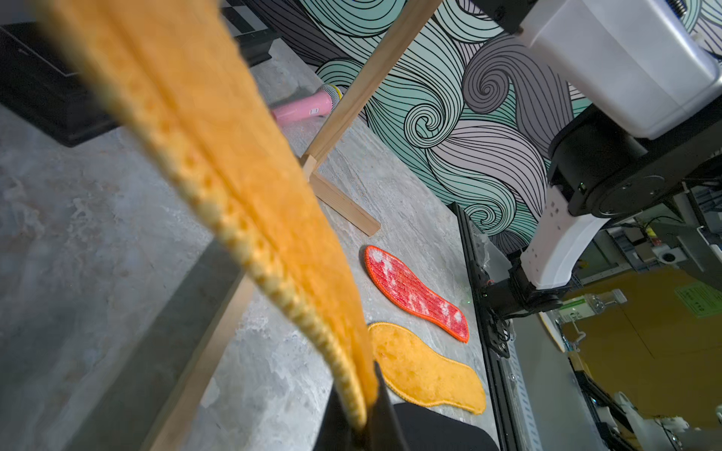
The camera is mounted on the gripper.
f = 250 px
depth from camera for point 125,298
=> about 0.171 meters
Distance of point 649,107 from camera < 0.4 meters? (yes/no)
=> yes
